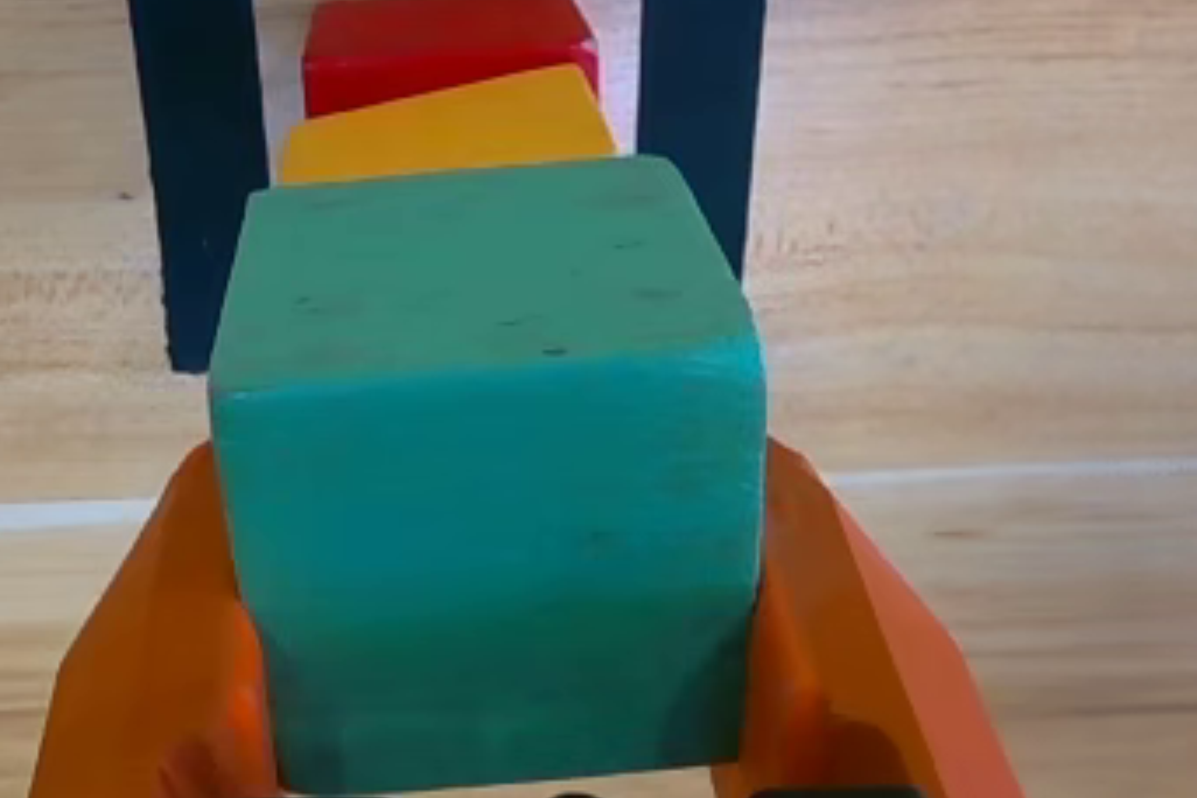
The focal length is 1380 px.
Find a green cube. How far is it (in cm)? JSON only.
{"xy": [481, 470], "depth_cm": 10.6}
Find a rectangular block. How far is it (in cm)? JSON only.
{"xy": [453, 47], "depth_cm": 18.9}
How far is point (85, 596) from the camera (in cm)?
27.4
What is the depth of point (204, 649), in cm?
10.7
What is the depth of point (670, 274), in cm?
11.1
